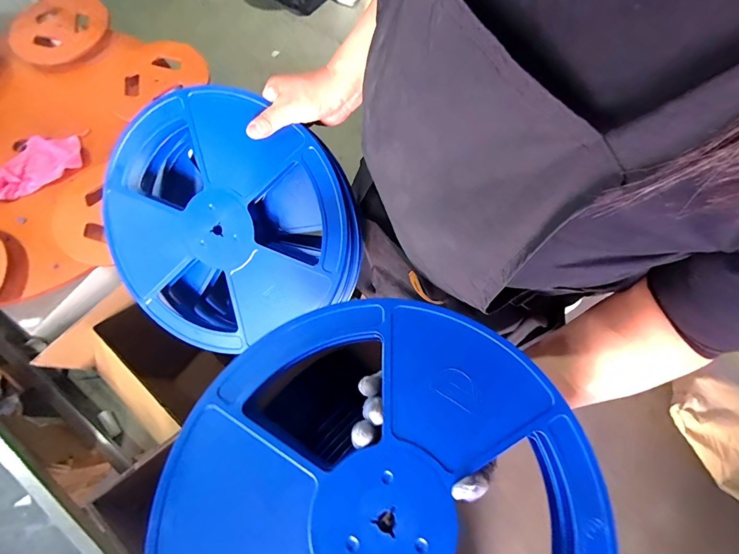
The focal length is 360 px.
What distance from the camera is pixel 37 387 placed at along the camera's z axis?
109.5cm

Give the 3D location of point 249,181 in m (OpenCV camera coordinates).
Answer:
(-0.144, -0.114, 0.435)

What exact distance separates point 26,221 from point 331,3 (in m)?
1.502

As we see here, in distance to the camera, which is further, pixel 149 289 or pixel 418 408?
pixel 149 289

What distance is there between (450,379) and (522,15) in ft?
0.808

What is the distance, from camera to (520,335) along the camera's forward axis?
453 mm

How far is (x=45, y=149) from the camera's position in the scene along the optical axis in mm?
908

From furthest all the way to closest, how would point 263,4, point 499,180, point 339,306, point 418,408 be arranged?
point 263,4
point 339,306
point 418,408
point 499,180

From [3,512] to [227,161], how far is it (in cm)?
85.2

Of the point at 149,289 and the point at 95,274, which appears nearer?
the point at 149,289

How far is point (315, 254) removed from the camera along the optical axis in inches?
17.72

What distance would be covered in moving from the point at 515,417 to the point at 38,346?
59.07 inches

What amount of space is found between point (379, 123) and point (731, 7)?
19.2cm

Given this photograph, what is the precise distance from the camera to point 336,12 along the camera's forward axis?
1.660m

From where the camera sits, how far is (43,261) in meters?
0.814

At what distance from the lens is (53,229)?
79.9cm

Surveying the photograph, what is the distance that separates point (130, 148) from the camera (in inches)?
17.68

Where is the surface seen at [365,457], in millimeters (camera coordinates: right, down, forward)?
(-3, 136, 271)

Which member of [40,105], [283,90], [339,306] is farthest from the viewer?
[40,105]

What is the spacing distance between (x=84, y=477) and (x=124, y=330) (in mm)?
519

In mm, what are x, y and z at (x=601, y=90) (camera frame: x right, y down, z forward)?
(114, -92, 178)

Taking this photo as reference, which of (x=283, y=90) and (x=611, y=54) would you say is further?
(x=283, y=90)

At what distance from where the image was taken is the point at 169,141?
1.522ft
